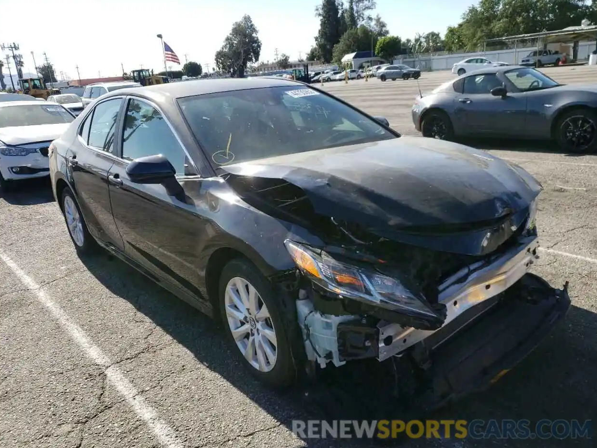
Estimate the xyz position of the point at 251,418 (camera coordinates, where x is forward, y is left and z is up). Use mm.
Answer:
(2639, 258, -1059)

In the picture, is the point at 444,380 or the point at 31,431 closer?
the point at 444,380

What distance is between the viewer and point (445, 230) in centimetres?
231

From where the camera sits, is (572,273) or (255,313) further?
(572,273)

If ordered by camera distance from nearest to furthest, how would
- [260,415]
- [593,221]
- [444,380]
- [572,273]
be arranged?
[444,380], [260,415], [572,273], [593,221]

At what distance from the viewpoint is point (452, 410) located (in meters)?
2.55

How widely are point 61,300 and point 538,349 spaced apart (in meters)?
3.84

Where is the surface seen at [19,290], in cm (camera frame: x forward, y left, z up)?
(465, 266, -63)

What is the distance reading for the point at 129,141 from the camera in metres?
3.80

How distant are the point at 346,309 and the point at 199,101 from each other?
6.80 ft

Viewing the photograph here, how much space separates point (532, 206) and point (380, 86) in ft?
113

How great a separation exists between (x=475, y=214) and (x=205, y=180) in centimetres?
157

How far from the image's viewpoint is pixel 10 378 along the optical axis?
327cm

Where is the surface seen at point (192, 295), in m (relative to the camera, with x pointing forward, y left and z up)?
(3.28, 0.71, -0.48)

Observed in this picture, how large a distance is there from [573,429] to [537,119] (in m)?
7.27

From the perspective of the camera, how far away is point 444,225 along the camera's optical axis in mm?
2309

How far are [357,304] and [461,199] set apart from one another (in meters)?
0.80

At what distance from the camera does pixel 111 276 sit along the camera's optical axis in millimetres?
4753

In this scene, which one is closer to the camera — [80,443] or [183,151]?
[80,443]

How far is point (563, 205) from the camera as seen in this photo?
18.3 feet

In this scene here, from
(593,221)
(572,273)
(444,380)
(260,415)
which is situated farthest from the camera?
(593,221)

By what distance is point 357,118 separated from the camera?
4020 millimetres

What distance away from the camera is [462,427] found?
2441 mm
